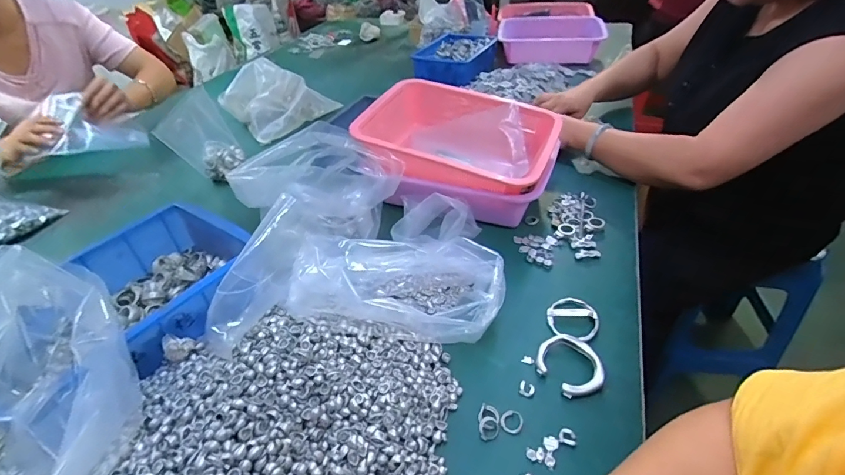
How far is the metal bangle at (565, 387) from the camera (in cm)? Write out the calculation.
Endpoints: (543, 341), (598, 390)
Actual span ≈ 8.2 cm
Span in pixels = √((598 − 543)² + (390 − 341)²) = 74 px
Focal length ≈ 420 px
Depth = focal length × actual span / span in pixels = 420 × 8.2 / 74 = 46.5 cm
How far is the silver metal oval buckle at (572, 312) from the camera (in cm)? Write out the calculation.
Endpoints: (546, 319), (599, 319)
Actual span ≈ 6.4 cm
Span in pixels = 599 − 546 = 53 px
Depth = focal length × actual span / span in pixels = 420 × 6.4 / 53 = 50.7 cm
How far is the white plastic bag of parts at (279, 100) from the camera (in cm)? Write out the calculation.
Endpoints: (243, 66), (312, 120)
Actual span ≈ 20.9 cm
Span in pixels = √((312 − 243)² + (120 − 66)²) = 88 px
Depth = focal length × actual span / span in pixels = 420 × 20.9 / 88 = 99.8 cm
